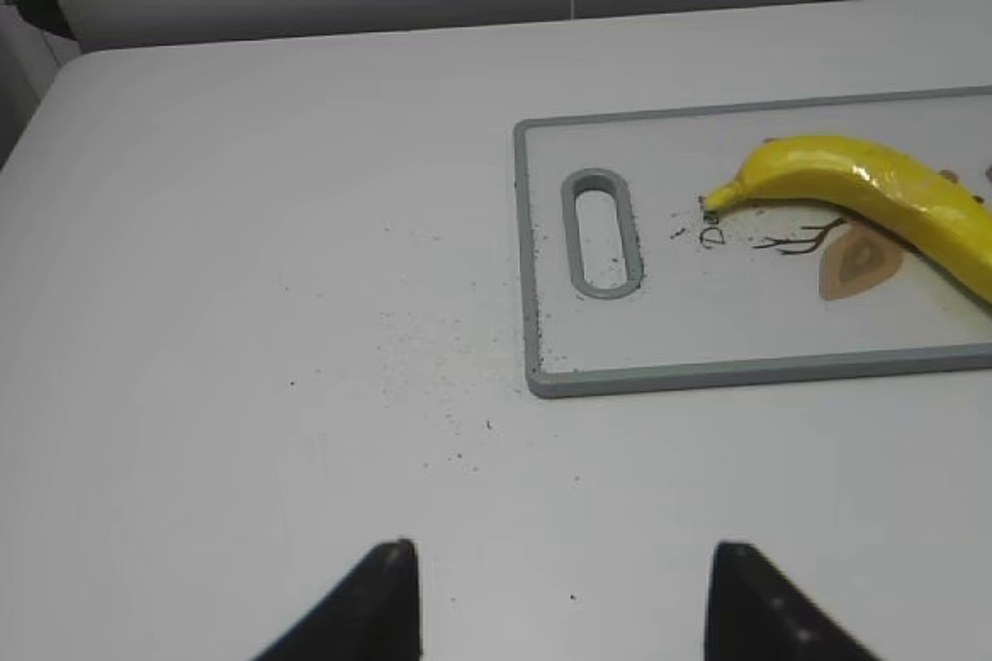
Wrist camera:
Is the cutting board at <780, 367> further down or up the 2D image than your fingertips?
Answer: The cutting board at <780, 367> is further up in the 2D image.
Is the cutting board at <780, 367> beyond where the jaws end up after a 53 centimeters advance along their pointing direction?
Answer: No.
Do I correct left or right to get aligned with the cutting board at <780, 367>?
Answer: Confirmed: right.
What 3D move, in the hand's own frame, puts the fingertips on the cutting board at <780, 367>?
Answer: The gripper should go 11.2 centimeters to the right, 6.5 centimeters down and 29.1 centimeters forward.
